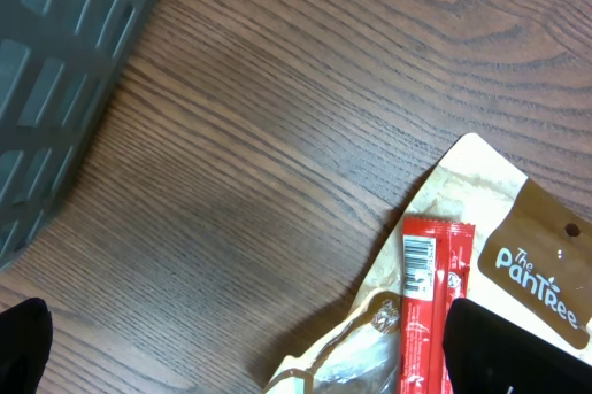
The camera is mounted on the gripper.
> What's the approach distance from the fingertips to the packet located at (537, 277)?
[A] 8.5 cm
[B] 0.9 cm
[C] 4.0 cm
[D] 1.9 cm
A
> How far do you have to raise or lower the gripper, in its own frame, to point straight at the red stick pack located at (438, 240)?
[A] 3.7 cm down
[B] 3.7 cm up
A
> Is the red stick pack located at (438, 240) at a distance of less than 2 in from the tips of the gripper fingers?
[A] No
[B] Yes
A
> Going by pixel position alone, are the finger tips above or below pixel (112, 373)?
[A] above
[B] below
A
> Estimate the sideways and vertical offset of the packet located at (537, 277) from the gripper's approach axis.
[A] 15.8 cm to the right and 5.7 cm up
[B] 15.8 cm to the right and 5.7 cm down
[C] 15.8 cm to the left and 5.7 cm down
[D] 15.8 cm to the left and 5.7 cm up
B
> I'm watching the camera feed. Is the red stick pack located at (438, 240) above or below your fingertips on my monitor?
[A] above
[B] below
A
